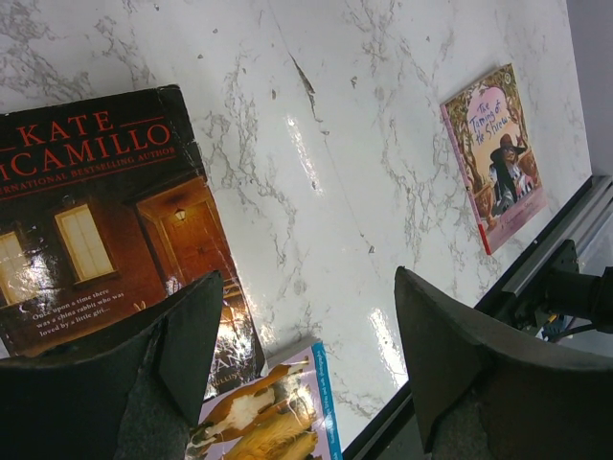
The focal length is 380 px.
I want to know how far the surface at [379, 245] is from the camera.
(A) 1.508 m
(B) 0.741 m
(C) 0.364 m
C
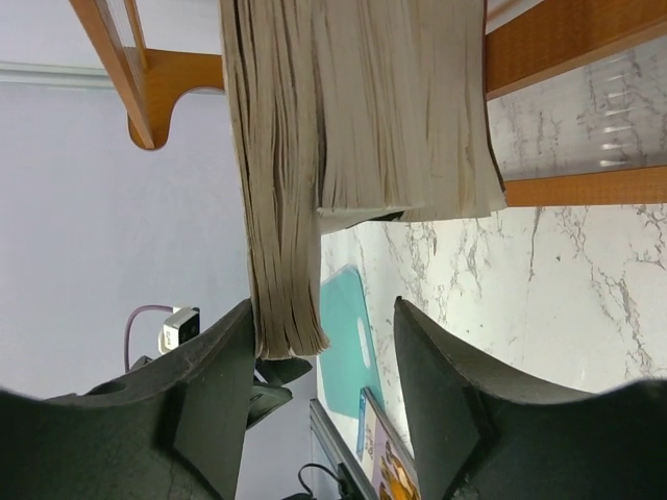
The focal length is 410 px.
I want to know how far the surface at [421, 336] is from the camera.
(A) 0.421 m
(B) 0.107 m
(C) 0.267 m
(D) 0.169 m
B
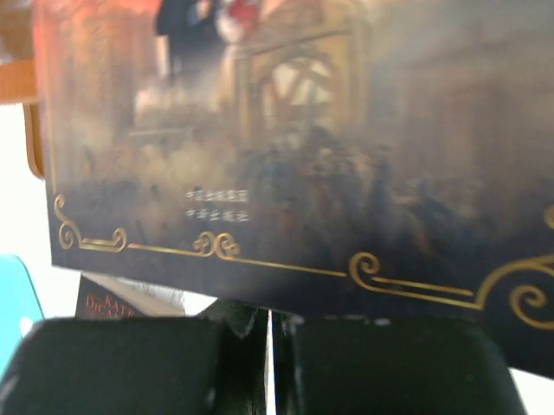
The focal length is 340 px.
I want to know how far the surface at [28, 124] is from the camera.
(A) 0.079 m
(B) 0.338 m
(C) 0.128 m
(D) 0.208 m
B
